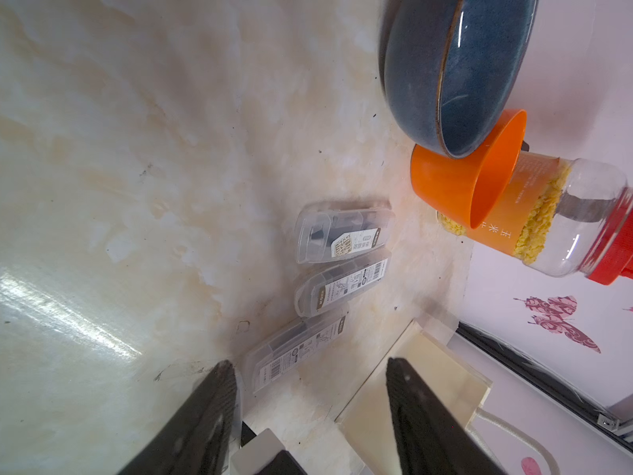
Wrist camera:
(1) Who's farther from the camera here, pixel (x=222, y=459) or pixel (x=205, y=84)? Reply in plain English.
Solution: Between pixel (x=205, y=84) and pixel (x=222, y=459), the one that lies farther from the camera is pixel (x=205, y=84).
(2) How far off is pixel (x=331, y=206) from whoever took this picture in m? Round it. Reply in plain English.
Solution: Along the camera's viewing axis, pixel (x=331, y=206) is 0.24 m out.
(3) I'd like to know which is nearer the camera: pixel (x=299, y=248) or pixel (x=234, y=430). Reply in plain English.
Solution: Of pixel (x=299, y=248) and pixel (x=234, y=430), the camera is closer to pixel (x=299, y=248).
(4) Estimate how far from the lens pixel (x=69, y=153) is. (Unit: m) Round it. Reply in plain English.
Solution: The distance between the lens and pixel (x=69, y=153) is 0.11 m.
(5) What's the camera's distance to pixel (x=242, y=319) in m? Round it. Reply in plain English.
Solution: The range from the camera to pixel (x=242, y=319) is 0.22 m.
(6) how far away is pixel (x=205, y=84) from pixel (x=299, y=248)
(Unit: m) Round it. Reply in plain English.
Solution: The Euclidean distance from pixel (x=299, y=248) to pixel (x=205, y=84) measures 0.13 m.
